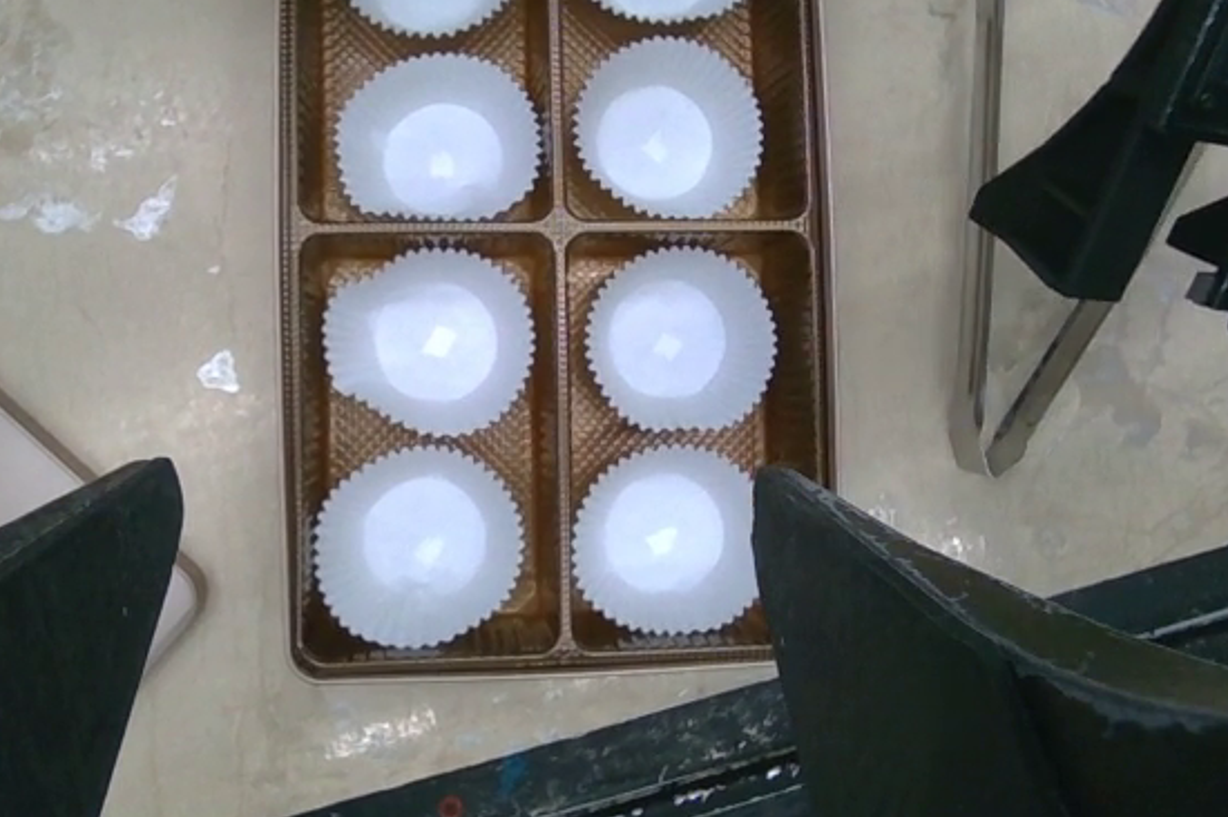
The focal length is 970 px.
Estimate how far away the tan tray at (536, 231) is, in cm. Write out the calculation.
Actual span ≈ 19.9 cm
Edges: (281, 237), (823, 225)
Span in pixels = √((823 - 281)² + (237 - 225)²) = 542 px
Distance from the camera = focal length · actual span / span in pixels = 970 · 19.9 / 542 = 35.6 cm
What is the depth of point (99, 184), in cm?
39.1
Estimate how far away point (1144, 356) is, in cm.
41.6
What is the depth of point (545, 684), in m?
0.393
